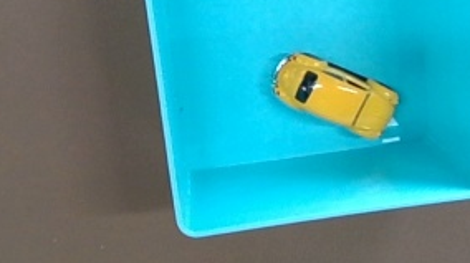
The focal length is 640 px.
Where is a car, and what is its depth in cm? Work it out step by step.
Position in the image: (335, 95)
Opposite edges: (276, 70), (390, 118)
Size in the image = √((390 - 276)² + (118 - 70)²) = 124 px
Actual size ≈ 10.4 cm
Depth = focal length × actual size / size in the image = 640 × 10.4 / 124 = 53.7 cm
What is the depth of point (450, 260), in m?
0.592
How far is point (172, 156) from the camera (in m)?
0.444
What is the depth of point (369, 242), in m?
0.585
